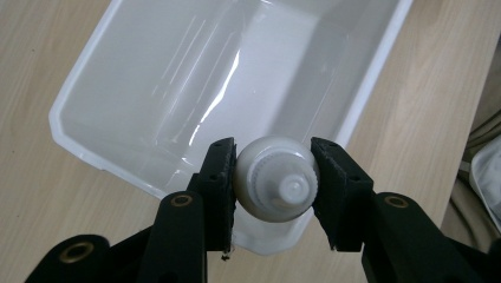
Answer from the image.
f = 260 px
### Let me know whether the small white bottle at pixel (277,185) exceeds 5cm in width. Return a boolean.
false

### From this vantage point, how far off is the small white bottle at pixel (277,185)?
about 0.080m

